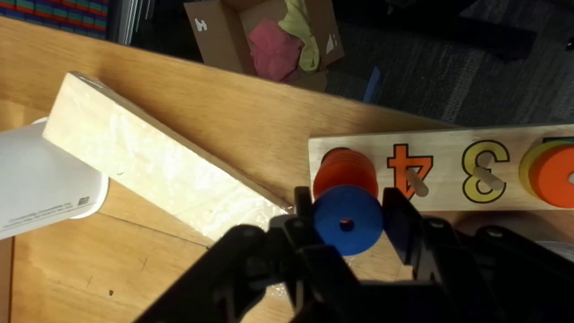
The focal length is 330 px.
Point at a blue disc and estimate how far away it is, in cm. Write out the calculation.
Position in the image: (347, 210)
Edges: (329, 189), (369, 247)
Size in the image = √((369 − 329)² + (247 − 189)²) = 70 px
Physical size ≈ 3.5 cm
Distance from the camera = focal length × physical size / size in the image = 330 × 3.5 / 70 = 16.5 cm
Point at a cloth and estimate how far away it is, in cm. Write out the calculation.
Position in the image: (276, 48)
Edges: (252, 47), (300, 54)
Size in the image = √((300 − 252)² + (54 − 47)²) = 49 px
Physical size ≈ 15.7 cm
Distance from the camera = focal length × physical size / size in the image = 330 × 15.7 / 49 = 105.7 cm
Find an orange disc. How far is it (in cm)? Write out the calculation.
Position in the image: (550, 174)
Edges: (551, 149), (551, 204)
Size in the image = 204 − 149 = 55 px
Physical size ≈ 3.1 cm
Distance from the camera = focal length × physical size / size in the image = 330 × 3.1 / 55 = 18.6 cm
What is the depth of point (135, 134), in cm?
22.7
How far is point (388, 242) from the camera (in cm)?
24.3
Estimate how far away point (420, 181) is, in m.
0.193
